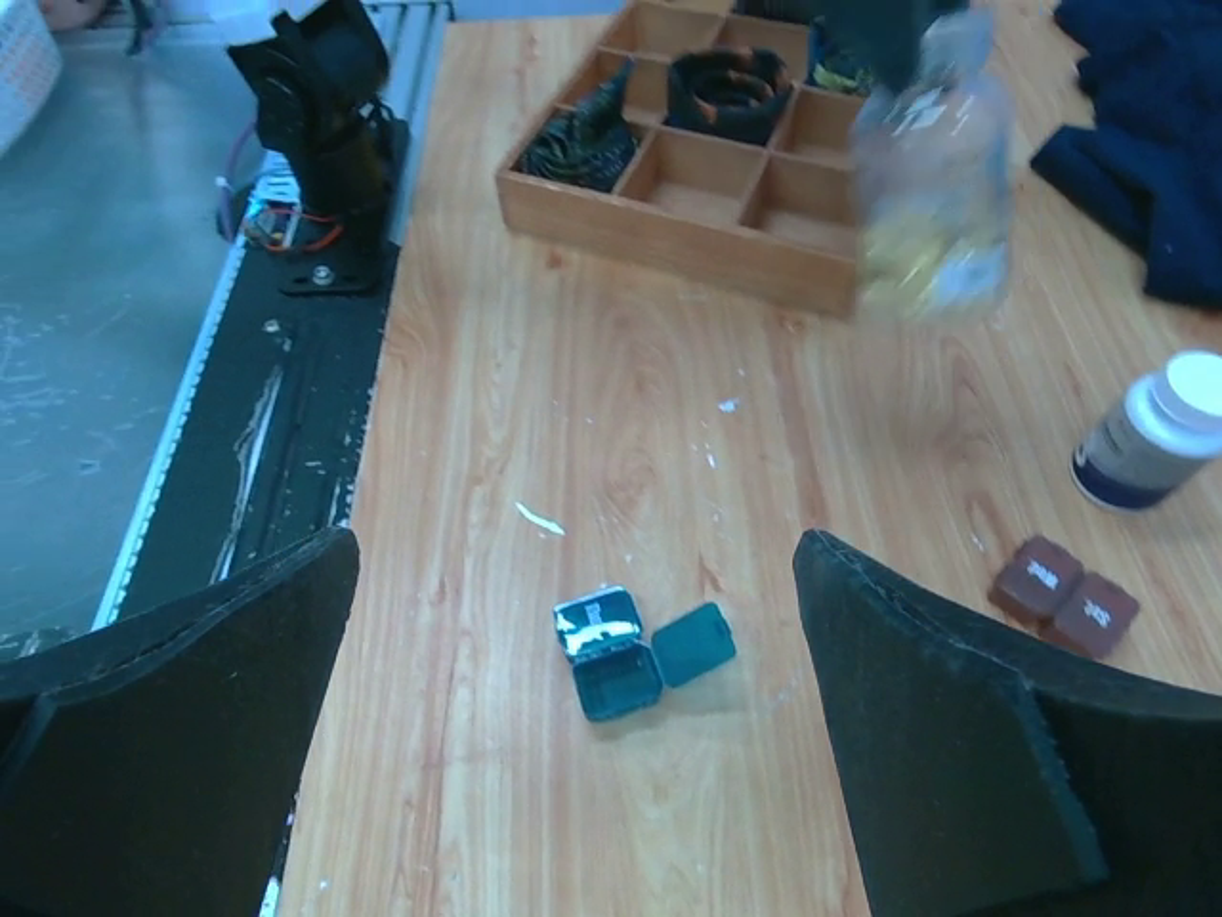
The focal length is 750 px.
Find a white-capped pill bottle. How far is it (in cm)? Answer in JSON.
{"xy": [1159, 434], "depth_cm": 36.1}
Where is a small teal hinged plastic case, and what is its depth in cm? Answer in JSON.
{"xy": [621, 673], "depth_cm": 35.2}
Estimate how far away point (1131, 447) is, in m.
0.377
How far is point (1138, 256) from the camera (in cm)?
51.7
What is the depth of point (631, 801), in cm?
34.2
